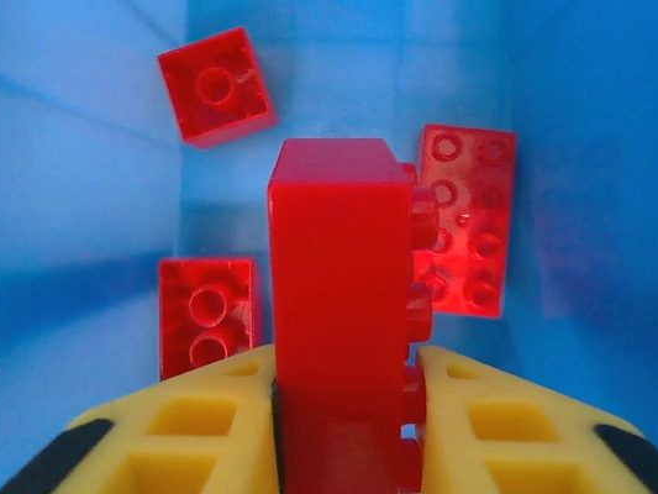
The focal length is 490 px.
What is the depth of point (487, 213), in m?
0.164
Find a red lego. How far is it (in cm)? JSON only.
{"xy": [219, 95], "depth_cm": 17.0}
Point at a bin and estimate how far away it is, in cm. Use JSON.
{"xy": [573, 25], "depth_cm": 13.4}
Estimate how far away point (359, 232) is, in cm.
6.9
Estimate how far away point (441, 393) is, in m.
0.071
